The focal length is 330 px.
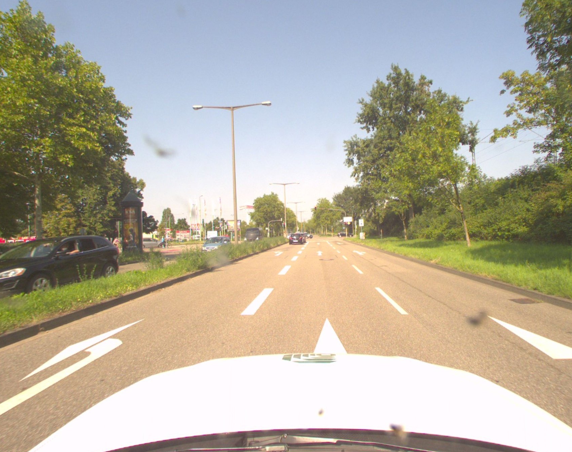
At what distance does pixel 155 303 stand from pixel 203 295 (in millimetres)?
1118

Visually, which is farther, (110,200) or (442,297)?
(110,200)

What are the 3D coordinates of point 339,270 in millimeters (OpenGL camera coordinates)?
(2145, -1742, -12821)

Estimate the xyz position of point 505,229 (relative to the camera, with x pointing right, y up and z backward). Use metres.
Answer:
(13.08, -0.19, -18.63)

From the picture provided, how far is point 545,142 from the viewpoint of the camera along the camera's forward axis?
69.0 ft

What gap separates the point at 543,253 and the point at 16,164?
90.5 feet

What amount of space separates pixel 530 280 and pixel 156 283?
9490 mm

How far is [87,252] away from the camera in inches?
411

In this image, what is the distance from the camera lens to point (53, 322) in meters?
5.59

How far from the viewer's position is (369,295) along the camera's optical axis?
767 cm

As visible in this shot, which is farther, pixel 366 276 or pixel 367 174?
pixel 367 174

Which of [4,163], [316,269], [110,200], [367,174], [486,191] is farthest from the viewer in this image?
[110,200]

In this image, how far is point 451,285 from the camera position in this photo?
28.4 feet

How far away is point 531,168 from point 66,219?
74.9 meters

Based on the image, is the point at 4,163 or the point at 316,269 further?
the point at 4,163

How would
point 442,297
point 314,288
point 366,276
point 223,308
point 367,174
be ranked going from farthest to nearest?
point 367,174 → point 366,276 → point 314,288 → point 442,297 → point 223,308

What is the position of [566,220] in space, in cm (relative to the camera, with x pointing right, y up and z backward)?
(1266, 25, -1397)

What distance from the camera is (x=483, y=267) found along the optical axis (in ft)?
32.4

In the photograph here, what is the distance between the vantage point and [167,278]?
33.7ft

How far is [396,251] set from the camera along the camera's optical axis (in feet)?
66.0

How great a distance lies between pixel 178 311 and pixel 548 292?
7621 mm

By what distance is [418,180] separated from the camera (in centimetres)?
2096

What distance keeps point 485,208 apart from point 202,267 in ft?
79.3
